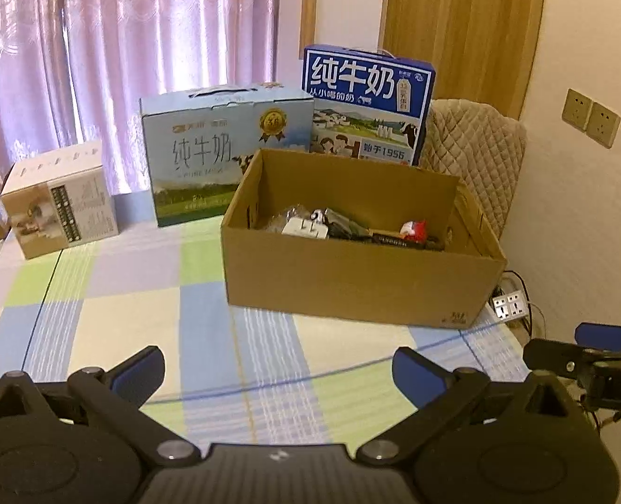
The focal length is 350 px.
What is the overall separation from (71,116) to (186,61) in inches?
20.27

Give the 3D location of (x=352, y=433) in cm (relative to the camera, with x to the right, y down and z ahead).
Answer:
(4.6, 18.6, 32.4)

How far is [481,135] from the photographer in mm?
751

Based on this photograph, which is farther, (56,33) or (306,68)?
(56,33)

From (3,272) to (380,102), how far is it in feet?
2.306

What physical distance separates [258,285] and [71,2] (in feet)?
4.308

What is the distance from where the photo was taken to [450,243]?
21.60 inches

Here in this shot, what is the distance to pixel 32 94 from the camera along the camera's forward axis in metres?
0.967

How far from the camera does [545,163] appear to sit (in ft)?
2.540

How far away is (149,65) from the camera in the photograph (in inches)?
44.87

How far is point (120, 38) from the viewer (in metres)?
1.003

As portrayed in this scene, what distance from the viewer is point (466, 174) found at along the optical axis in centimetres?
79.1

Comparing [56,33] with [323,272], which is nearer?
[323,272]

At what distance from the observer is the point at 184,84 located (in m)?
1.242

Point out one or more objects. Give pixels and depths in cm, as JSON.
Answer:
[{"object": "curtain", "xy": [87, 61], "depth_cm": 99.4}, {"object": "bench", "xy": [125, 295], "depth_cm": 42.8}]

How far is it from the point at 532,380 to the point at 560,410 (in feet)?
0.048

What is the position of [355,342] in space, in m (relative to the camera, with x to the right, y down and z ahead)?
(0.056, 0.111, 0.417)

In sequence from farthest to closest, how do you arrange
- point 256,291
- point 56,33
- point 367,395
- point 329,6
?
point 56,33, point 329,6, point 256,291, point 367,395
